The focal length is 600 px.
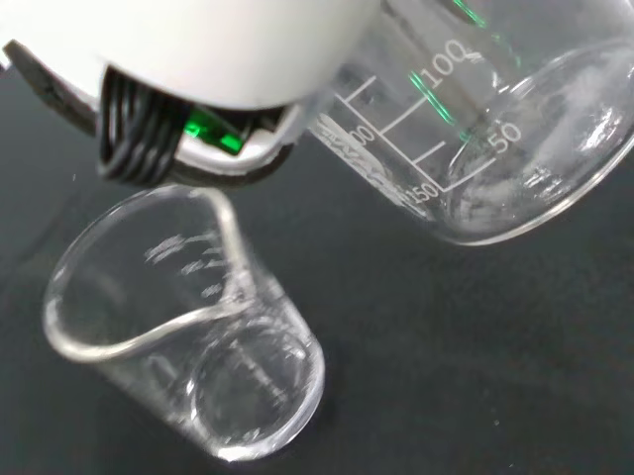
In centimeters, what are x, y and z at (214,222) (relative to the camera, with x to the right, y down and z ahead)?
(-3.8, -0.6, 21.6)

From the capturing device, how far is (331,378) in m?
0.258

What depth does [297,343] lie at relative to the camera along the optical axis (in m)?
0.256

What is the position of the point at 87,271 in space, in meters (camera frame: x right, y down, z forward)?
(-0.084, 0.012, 0.219)

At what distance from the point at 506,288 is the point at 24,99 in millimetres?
459

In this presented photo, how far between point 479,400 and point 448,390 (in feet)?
0.041

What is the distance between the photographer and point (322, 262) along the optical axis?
30.2 centimetres

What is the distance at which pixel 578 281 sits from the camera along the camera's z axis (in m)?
0.249

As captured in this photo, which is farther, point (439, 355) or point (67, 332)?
point (439, 355)

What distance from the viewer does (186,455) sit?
0.846 feet

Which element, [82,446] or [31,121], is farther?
[31,121]

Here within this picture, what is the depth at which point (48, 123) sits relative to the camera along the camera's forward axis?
1.613 ft

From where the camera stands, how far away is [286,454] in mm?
243

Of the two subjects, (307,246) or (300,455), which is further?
(307,246)

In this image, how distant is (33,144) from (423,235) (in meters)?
0.339

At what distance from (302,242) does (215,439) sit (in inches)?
4.27

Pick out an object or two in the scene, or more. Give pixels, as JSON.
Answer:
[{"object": "held beaker", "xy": [475, 128]}, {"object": "standing beaker", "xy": [189, 326]}]

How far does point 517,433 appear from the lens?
0.219 m
